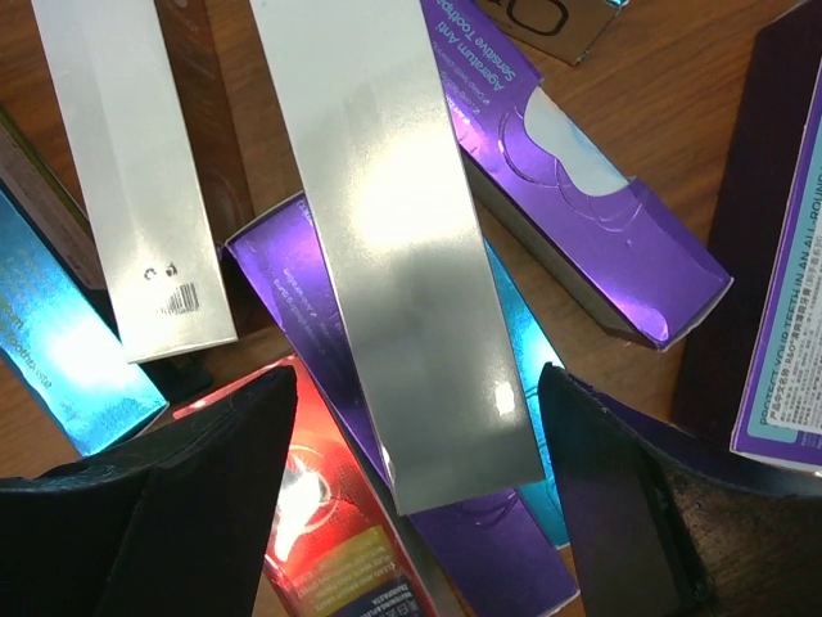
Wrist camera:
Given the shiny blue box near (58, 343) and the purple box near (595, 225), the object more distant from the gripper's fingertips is the shiny blue box.
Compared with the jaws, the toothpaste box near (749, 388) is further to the right in the image.
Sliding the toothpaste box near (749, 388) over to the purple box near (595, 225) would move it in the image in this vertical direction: up.
